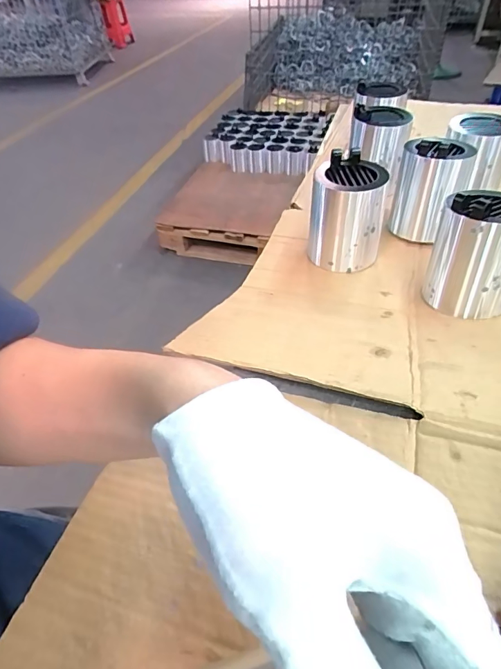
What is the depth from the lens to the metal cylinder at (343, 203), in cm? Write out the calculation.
Edges: (355, 149), (338, 273)
Physical span across the line of sight ≈ 15.6 cm
Span in pixels = √((355 − 338)² + (273 − 149)²) = 125 px
Focal length ≈ 420 px
Depth = focal length × physical span ÷ span in pixels = 420 × 15.6 ÷ 125 = 52.4 cm
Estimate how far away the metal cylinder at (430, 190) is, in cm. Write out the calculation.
Edges: (444, 138), (421, 244)
Physical span across the line of sight ≈ 14.5 cm
Span in pixels = √((444 − 421)² + (244 − 138)²) = 108 px
Depth = focal length × physical span ÷ span in pixels = 420 × 14.5 ÷ 108 = 56.4 cm
